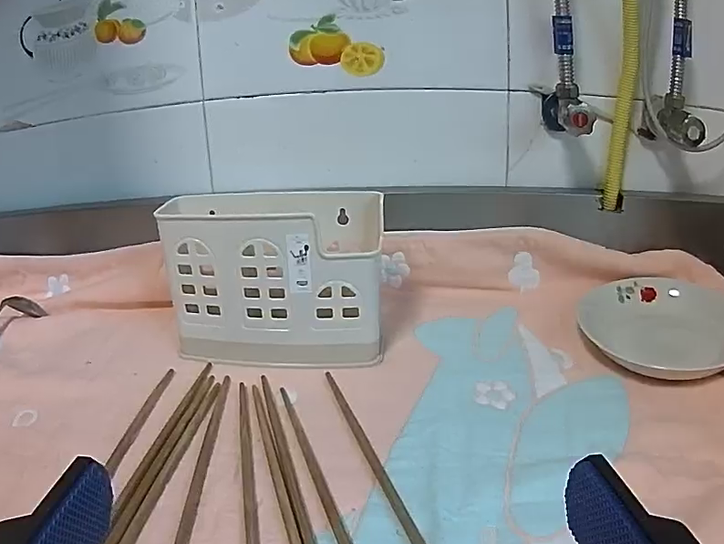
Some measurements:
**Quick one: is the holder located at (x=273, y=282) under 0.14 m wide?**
No.

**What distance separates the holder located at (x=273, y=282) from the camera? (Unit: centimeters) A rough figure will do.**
47 cm.

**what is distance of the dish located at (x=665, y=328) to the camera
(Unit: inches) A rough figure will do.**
20 in.

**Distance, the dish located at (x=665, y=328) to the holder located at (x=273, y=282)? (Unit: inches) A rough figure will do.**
15 in.

